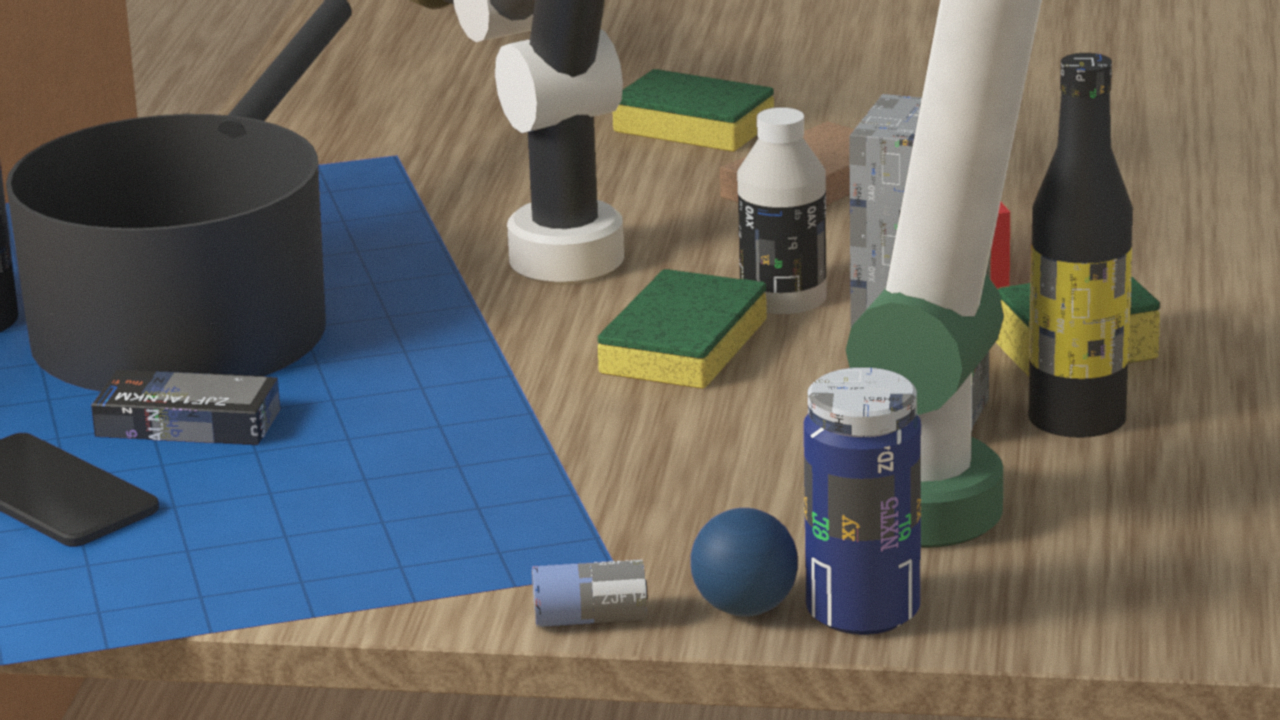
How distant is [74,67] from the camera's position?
339.1cm

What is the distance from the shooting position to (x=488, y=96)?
262.6cm

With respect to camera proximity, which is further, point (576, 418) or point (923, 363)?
point (576, 418)

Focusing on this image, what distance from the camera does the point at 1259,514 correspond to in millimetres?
1969

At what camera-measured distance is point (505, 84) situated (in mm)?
2272

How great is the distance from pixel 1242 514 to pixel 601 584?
15.20 inches

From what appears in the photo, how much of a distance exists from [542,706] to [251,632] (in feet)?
5.067

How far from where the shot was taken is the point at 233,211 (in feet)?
7.569

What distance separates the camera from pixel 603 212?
2318 millimetres

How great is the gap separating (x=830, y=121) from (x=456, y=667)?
2.662 feet

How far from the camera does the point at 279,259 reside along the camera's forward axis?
84.97 inches

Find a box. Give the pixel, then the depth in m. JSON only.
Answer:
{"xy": [186, 407], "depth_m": 2.089}

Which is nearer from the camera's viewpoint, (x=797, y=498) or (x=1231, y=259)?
(x=797, y=498)

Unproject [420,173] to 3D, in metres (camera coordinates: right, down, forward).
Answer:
(-0.160, -0.136, 2.487)

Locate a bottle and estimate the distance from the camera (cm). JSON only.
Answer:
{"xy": [1081, 266], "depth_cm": 201.7}

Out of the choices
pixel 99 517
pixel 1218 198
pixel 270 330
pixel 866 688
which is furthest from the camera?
pixel 1218 198

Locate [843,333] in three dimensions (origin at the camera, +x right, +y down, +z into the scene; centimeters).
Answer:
(13.2, -1.7, 221.2)

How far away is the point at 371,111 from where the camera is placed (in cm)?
260.4

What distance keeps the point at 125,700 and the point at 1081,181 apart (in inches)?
66.86
